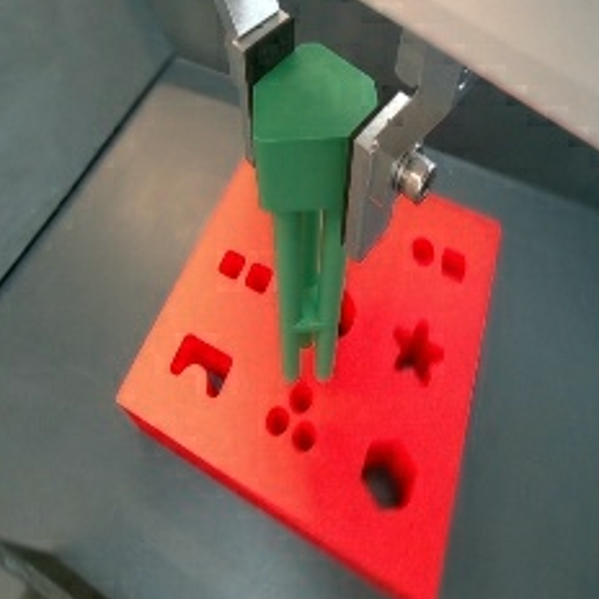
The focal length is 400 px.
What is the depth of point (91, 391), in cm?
33.8
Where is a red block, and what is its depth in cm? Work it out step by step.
Position in the image: (365, 463)
Edge pixels: (143, 349), (468, 406)
Size in pixels = sqrt((468 - 143)^2 + (406 - 349)^2) = 330 px
True size: about 23.4 cm
Depth = focal length * true size / size in pixels = 400 * 23.4 / 330 = 28.4 cm
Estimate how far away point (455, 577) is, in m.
0.28
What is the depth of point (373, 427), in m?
0.27
